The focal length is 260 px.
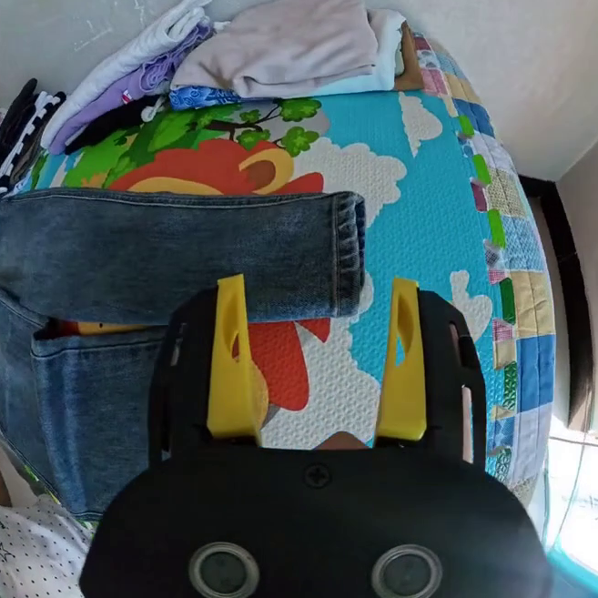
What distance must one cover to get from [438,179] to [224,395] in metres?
0.30

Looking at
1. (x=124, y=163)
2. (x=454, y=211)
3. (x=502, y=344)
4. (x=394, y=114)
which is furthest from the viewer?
(x=124, y=163)

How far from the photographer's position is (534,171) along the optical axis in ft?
2.40

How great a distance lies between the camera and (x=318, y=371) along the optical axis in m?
0.22

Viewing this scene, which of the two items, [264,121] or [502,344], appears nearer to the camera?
[502,344]

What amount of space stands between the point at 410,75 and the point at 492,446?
0.51 metres

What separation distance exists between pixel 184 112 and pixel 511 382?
60.7 cm

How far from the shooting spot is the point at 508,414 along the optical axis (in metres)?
0.19

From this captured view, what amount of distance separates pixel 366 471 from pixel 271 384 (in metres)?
0.19

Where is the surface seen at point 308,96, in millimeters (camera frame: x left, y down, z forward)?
(-9, -312, 321)

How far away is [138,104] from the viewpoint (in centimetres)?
32.9

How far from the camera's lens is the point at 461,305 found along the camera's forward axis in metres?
0.21

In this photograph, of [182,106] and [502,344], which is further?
[182,106]

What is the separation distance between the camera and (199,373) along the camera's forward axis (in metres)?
0.07

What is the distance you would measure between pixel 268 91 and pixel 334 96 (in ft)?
0.34

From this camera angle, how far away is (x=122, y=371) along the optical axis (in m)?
0.25

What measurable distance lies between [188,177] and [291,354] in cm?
26.7

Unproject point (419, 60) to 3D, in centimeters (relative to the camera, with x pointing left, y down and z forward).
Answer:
(-21.4, -43.2, 30.4)

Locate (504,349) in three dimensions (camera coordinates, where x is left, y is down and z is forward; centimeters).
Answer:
(-19.5, 5.3, 19.4)

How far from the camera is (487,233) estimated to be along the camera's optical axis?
220 millimetres

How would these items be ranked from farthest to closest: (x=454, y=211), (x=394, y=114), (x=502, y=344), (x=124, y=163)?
1. (x=124, y=163)
2. (x=394, y=114)
3. (x=454, y=211)
4. (x=502, y=344)

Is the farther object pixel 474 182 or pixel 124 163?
pixel 124 163

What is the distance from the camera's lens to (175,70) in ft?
1.08
